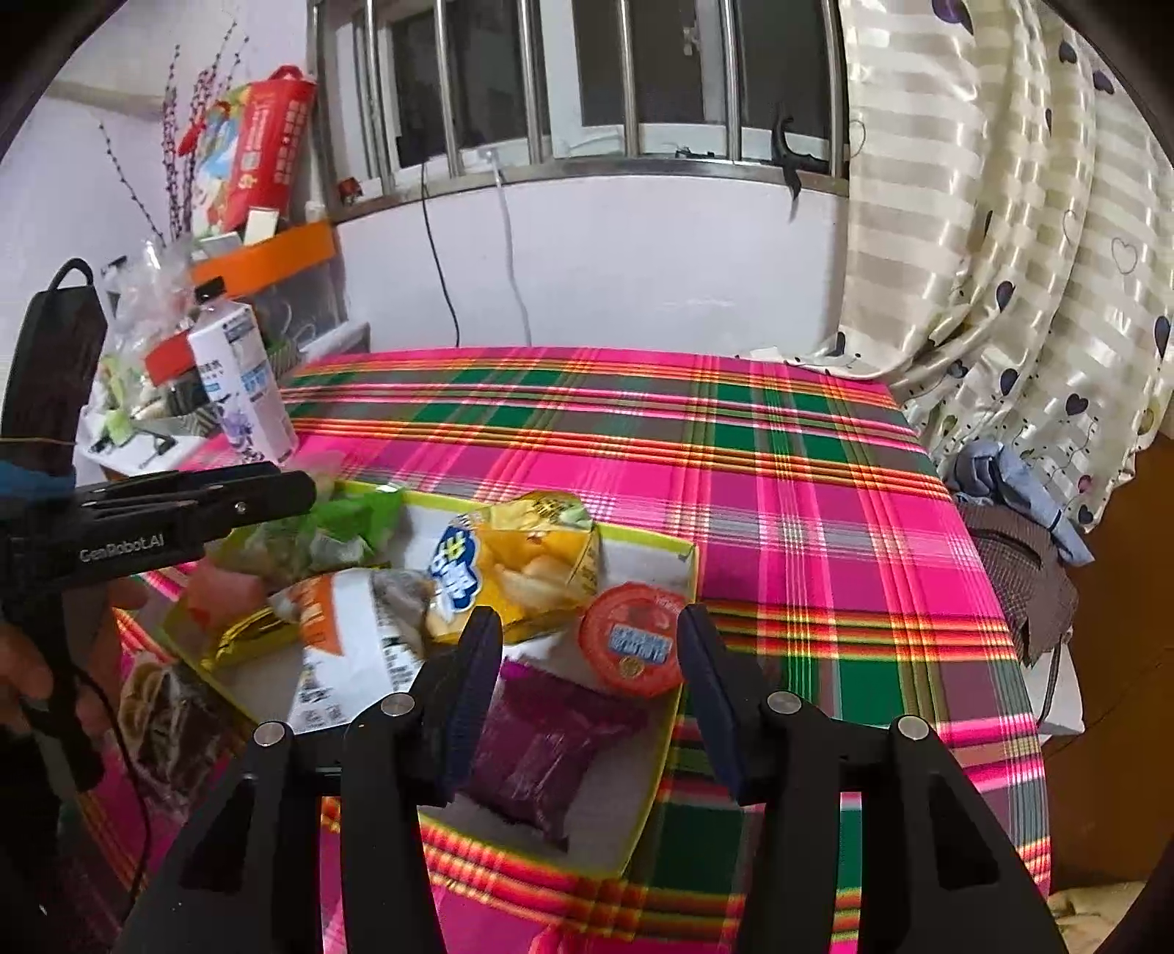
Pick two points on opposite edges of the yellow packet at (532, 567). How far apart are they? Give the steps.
Physical span: about 6.9 cm
Opposite edges: (429, 566), (596, 568)
Span in pixels = sqrt((596 - 429)^2 + (568 - 566)^2) = 167 px
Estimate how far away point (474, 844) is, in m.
0.134
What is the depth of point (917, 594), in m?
0.207
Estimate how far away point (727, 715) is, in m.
0.074
